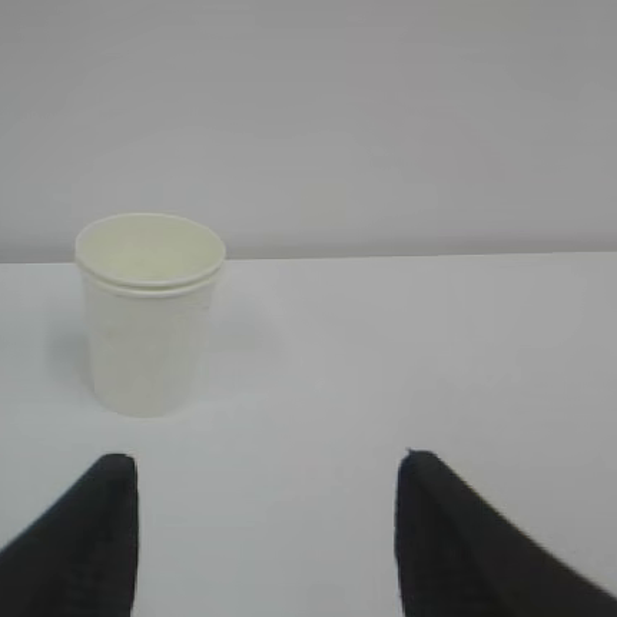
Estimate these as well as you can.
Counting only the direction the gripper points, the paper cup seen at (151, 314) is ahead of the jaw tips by 195 millimetres.
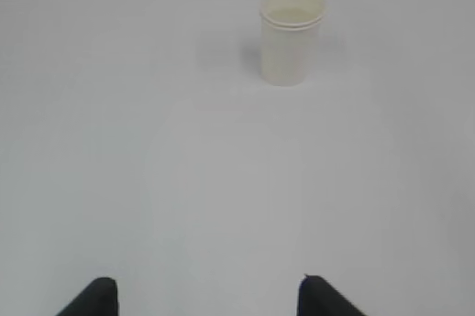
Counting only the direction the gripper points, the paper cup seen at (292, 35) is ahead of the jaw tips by 323 millimetres.
